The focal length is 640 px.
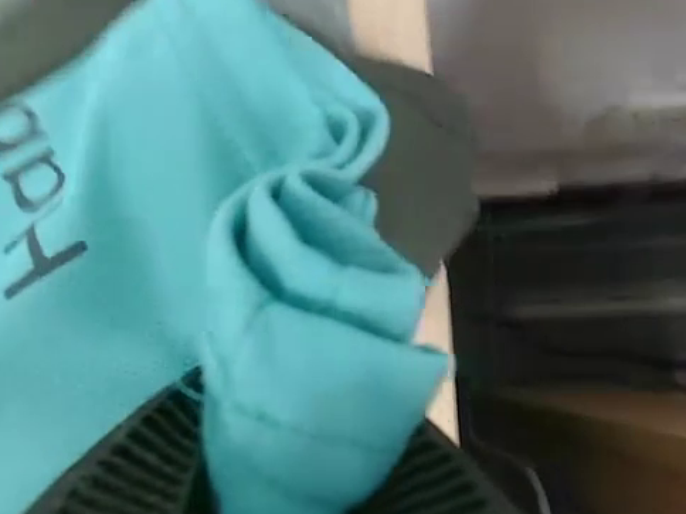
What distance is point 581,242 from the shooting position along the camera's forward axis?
0.933 m

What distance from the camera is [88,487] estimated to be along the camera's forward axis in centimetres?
8.6

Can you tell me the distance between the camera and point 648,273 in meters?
0.929

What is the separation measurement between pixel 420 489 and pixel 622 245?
922 millimetres

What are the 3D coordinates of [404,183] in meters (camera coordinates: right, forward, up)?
(0.020, 0.214, 0.024)

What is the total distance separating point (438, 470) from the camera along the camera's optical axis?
95mm

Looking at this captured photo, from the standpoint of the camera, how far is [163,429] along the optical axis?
0.329 feet

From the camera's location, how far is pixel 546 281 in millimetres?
937

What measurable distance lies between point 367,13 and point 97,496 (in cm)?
19.1

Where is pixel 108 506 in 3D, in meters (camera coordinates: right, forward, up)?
(-0.031, 0.084, -0.033)

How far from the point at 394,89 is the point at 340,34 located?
3.2cm

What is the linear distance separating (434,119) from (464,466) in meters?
0.149

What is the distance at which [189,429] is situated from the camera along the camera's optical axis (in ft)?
0.333

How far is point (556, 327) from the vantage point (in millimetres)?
934
